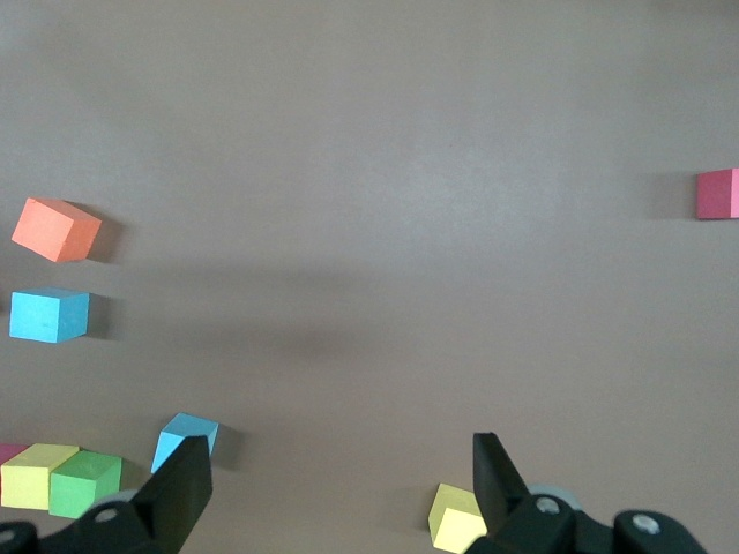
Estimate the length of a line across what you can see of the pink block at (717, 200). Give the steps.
Real size: about 5.9 cm
Edge pixels: (717, 171), (717, 218)
Apparent size = 218 - 171 = 47 px
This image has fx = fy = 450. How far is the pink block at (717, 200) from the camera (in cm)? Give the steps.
Distance from the camera = focal length * real size / apparent size = 450 * 5.9 / 47 = 56.5 cm
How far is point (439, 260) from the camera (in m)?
0.605
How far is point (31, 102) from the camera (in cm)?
59.0
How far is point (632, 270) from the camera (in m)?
0.601
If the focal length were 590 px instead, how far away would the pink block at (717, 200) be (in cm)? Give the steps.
Distance from the camera = focal length * real size / apparent size = 590 * 5.9 / 47 = 74.1 cm
